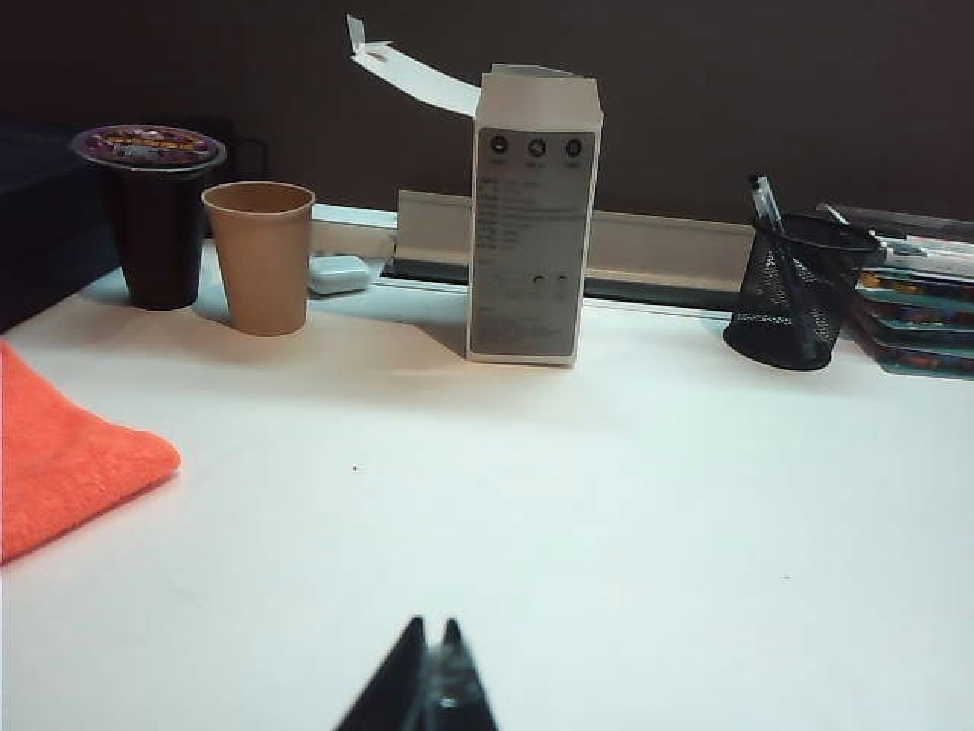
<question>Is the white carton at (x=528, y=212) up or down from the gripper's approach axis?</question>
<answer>down</answer>
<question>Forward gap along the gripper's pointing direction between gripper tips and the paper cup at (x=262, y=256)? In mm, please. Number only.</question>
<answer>378</answer>
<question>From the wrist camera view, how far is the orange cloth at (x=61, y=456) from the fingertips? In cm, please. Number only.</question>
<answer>32.0</answer>
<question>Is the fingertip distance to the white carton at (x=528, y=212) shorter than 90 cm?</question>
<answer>Yes.</answer>
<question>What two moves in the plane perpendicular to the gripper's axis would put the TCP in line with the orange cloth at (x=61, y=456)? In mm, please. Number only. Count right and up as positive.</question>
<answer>(-207, -124)</answer>
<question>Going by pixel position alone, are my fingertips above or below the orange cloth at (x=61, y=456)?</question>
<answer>Below.</answer>
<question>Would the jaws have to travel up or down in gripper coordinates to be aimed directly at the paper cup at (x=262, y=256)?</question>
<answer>down</answer>
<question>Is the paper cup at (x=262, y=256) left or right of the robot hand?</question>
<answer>left</answer>
